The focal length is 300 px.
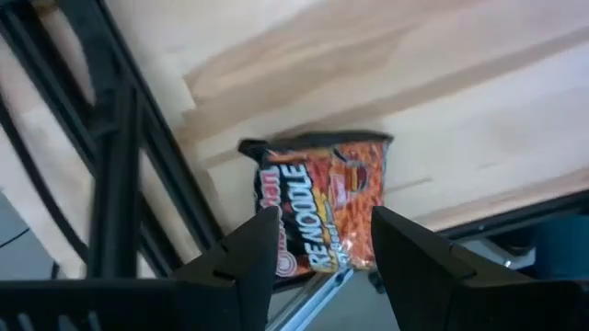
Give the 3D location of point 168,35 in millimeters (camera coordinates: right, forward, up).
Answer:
(-99, 228, 102)

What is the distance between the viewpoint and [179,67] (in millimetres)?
237

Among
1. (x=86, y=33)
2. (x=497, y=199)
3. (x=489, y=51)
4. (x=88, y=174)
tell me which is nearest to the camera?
(x=86, y=33)

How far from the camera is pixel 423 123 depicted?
258mm

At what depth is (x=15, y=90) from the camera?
0.237 meters

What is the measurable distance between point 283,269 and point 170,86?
0.180 m

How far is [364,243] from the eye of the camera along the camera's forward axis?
246mm

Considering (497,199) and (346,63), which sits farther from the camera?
(497,199)

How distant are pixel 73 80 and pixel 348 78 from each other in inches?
8.57

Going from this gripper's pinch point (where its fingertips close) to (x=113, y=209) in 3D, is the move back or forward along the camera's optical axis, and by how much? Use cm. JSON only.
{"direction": "forward", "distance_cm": 6.6}

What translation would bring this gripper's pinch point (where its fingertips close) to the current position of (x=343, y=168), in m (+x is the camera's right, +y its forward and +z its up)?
(0.025, 0.117, 0.018)

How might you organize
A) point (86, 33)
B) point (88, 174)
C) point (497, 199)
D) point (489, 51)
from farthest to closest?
point (497, 199) > point (88, 174) > point (489, 51) > point (86, 33)

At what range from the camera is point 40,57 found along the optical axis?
0.219 m

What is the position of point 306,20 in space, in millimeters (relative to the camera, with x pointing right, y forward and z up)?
(7, 223, 111)

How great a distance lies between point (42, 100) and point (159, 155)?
0.099 m

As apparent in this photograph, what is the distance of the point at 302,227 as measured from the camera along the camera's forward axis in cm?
24.2

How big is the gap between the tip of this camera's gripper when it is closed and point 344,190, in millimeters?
124

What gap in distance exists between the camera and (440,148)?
0.879 ft

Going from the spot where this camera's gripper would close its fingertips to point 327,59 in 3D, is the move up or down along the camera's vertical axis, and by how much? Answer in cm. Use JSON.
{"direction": "up", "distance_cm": 10.5}

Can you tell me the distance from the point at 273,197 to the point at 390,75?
0.136 meters

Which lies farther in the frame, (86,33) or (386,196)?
(386,196)

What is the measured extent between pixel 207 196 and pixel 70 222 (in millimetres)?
139

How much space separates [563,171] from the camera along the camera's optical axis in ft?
0.909

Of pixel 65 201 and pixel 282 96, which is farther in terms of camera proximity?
pixel 65 201

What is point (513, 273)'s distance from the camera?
60mm

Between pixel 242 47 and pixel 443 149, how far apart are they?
0.637ft

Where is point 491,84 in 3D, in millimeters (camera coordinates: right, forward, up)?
(160, 243, 69)
